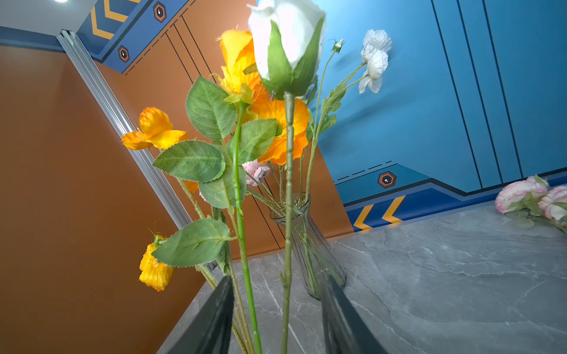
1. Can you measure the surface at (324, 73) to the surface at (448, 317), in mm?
508 mm
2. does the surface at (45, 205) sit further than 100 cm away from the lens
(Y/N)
N
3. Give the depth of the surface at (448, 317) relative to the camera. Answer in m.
0.313 m
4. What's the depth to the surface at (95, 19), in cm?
64.0 cm
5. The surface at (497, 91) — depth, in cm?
41.9 cm
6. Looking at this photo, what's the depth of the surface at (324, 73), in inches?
19.7 in
